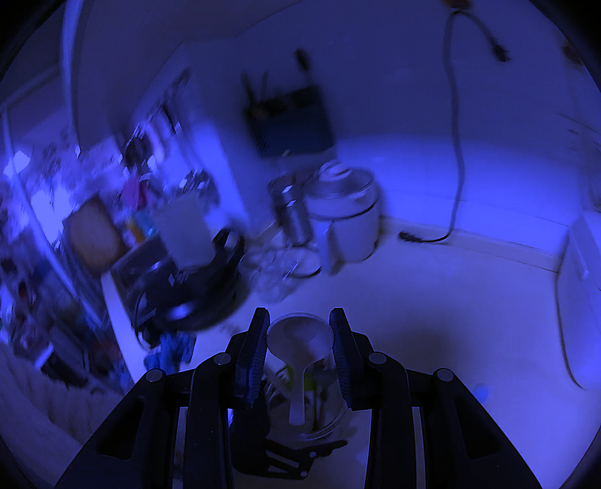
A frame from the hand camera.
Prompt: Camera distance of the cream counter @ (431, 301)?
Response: 39.5 centimeters from the camera.

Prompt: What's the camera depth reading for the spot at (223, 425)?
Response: Approximately 4.8 centimeters.

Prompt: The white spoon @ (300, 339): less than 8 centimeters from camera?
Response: No

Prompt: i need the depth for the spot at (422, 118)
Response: 37.2 centimeters or so.

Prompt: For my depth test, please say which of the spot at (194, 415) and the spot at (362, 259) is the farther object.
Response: The farther one is the spot at (362, 259).

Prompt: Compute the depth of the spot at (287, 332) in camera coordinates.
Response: That's 11.8 centimeters.

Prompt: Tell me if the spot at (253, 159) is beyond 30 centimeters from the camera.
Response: Yes

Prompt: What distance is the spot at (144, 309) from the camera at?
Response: That's 44.0 centimeters.

